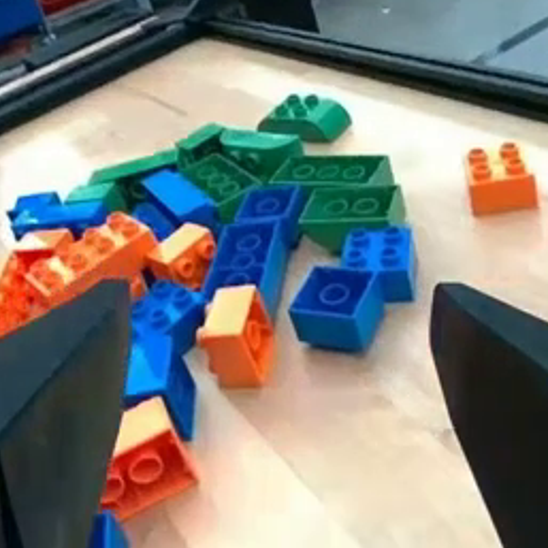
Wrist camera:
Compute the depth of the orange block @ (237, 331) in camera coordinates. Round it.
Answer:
29 cm from the camera.
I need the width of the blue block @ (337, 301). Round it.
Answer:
4 cm, roughly.
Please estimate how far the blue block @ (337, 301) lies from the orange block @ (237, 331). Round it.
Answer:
My estimate is 5 cm.
